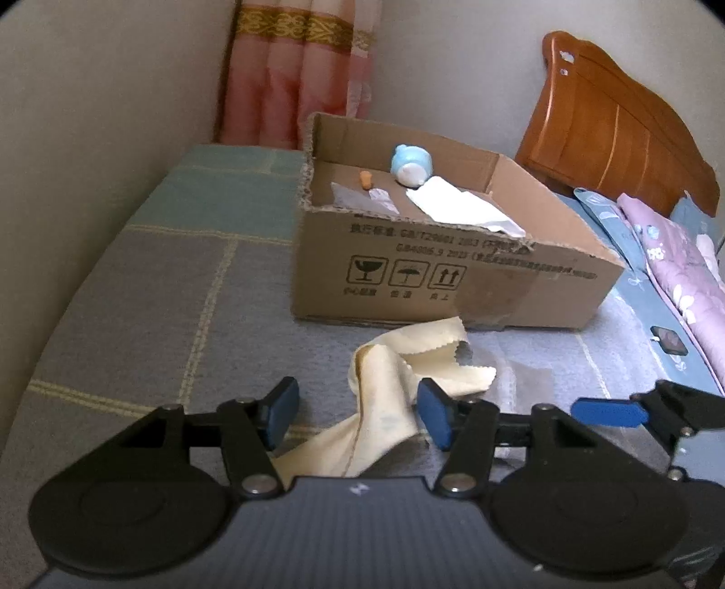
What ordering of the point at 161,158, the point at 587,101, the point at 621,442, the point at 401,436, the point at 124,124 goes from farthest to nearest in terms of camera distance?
the point at 587,101 > the point at 161,158 > the point at 124,124 > the point at 621,442 > the point at 401,436

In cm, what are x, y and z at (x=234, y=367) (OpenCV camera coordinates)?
(-6.7, 3.4, 17.2)

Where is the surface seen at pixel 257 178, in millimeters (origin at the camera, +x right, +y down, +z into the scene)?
(-107, -133, 328)

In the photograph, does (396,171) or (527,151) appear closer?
(396,171)

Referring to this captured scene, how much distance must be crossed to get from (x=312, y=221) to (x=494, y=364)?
0.142 metres

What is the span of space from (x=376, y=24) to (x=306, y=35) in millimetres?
192

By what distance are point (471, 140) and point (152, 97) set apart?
42.87 inches

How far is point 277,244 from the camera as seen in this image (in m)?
0.254

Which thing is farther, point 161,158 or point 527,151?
point 527,151

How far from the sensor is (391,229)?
6.47 inches

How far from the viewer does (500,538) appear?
0.141 feet

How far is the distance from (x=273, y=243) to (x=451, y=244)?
14.2 centimetres

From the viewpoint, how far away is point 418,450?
0.158m

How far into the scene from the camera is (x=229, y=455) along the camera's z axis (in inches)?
2.73

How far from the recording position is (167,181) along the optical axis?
0.977 ft

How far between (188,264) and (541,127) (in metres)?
1.129

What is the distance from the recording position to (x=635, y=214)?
30.86 inches

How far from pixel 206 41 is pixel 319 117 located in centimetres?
27.7

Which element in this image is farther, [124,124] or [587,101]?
[587,101]

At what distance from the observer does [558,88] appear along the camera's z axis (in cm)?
79.6

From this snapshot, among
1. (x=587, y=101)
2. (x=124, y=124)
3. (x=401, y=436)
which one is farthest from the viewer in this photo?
(x=587, y=101)

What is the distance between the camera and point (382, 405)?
0.448 feet

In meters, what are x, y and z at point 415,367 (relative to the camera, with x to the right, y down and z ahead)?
(0.030, 0.034, 0.178)
